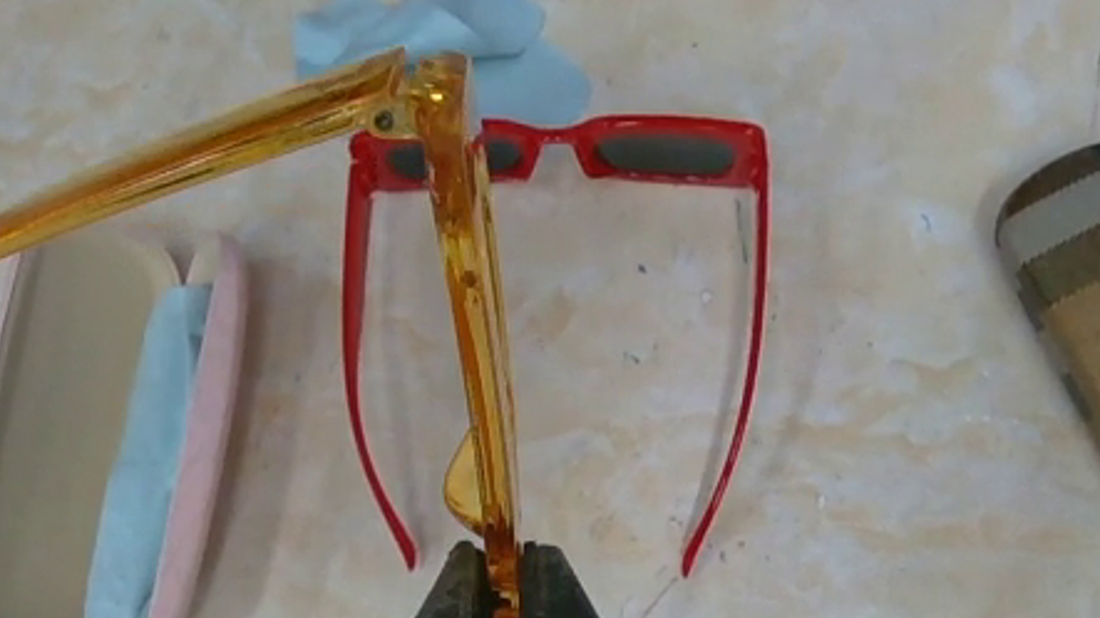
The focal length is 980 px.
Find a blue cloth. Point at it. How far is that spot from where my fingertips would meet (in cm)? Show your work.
Where the fingertips would meet: pixel (519, 562), depth ≈ 14.9 cm
Blue cloth: pixel (470, 13), depth ≈ 37.9 cm
Ahead = object depth - fingertip depth = 37.9 - 14.9 = 23.0 cm
Right of the fingertips ≈ -2.5 cm
Down from the fingertips ≈ -18.3 cm
Total distance = sqrt(ahead^2 + right^2 + down^2) = sqrt(23.0^2 + (-2.5)^2 + (-18.3)^2) = 29.5 cm
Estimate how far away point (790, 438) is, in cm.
34.6
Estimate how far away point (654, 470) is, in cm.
35.1
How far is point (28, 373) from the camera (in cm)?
38.7
